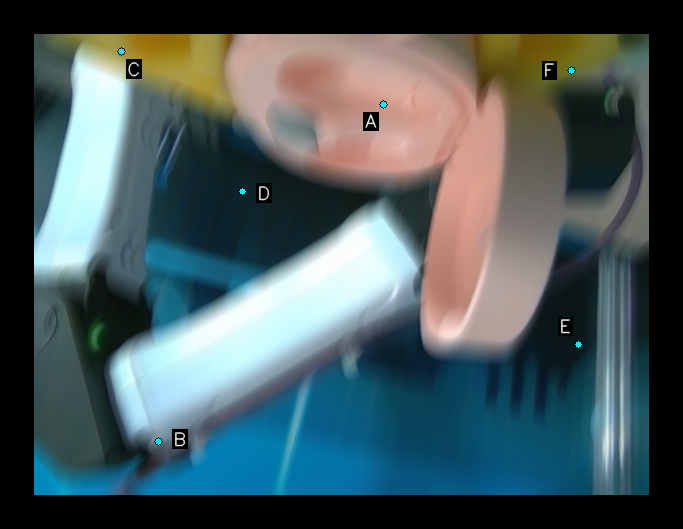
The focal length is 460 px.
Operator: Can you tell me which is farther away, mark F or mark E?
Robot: Mark E
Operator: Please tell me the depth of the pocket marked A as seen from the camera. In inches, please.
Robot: 2.9 inches
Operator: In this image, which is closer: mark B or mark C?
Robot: Mark C
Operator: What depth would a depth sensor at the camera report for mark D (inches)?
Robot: 28.4 inches
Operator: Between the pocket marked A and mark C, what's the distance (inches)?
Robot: 1.5 inches
